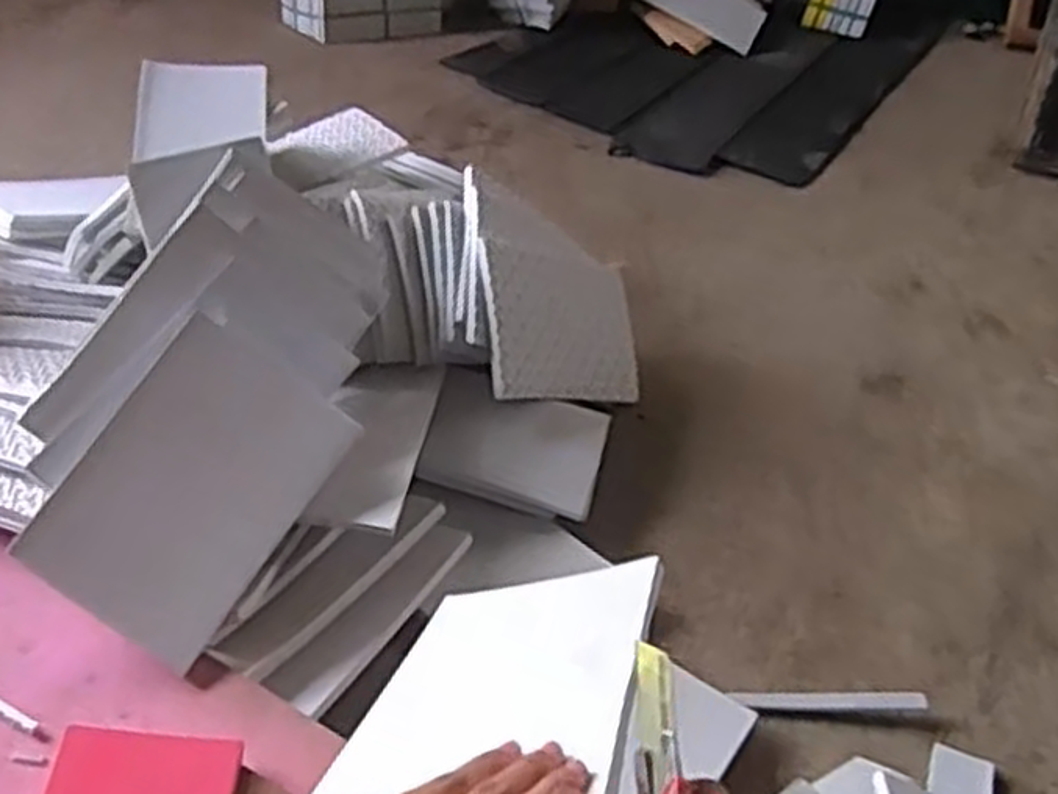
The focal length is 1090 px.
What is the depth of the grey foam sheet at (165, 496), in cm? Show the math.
Opposite edges: (277, 359), (90, 615)
Actual size ~ 27.7 cm
Apparent size = sqrt((277 - 90)**2 + (615 - 359)**2) = 317 px
Distance = focal length * actual size / apparent size = 1090 * 27.7 / 317 = 95.2 cm
